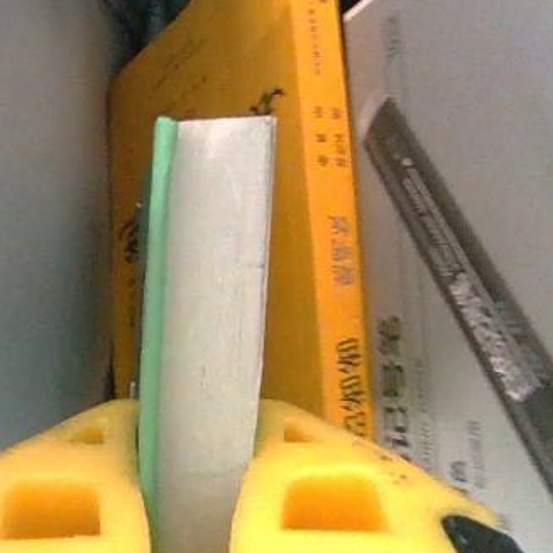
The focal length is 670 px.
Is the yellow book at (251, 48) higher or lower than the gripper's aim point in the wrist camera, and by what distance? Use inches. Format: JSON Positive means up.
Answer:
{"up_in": 1.1}
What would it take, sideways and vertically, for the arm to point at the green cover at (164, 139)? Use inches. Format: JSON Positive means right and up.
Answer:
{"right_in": -0.1, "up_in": 1.8}
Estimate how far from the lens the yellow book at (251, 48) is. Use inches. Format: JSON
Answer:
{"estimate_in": 7.1}
